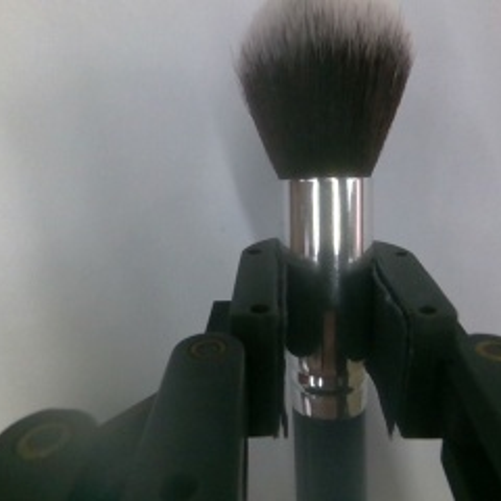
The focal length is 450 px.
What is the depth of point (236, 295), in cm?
7.7
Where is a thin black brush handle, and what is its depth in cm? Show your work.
Pixel: (328, 439)
Opposite edges: (295, 457), (364, 457)
Apparent size = 364 - 295 = 69 px
True size ≈ 1.4 cm
Depth = focal length * true size / apparent size = 450 * 1.4 / 69 = 9.1 cm
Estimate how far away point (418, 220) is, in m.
0.131
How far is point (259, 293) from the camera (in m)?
0.077
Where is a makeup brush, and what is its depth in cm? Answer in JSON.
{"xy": [324, 61], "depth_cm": 7.8}
